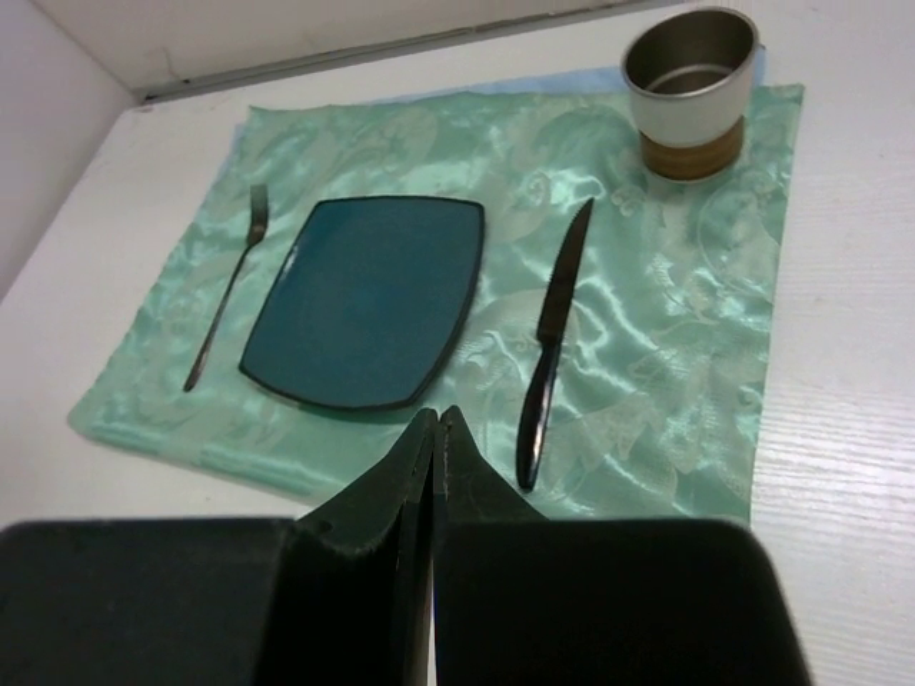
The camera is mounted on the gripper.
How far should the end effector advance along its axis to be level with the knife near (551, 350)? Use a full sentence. Measured along the approach axis, the fingertips are short of the knife near (551, 350) by 0.152 m.
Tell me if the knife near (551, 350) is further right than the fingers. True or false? True.
